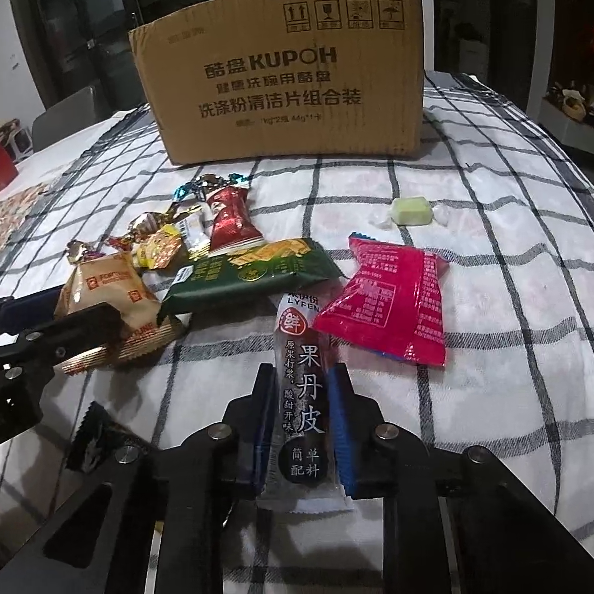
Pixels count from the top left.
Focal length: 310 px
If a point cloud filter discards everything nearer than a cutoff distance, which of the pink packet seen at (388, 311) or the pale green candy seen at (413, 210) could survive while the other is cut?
the pale green candy
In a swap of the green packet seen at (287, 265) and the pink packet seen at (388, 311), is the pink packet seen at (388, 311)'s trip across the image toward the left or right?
left
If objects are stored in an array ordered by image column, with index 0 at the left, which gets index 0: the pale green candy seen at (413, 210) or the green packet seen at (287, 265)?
the green packet
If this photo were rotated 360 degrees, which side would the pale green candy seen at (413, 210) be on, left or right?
right
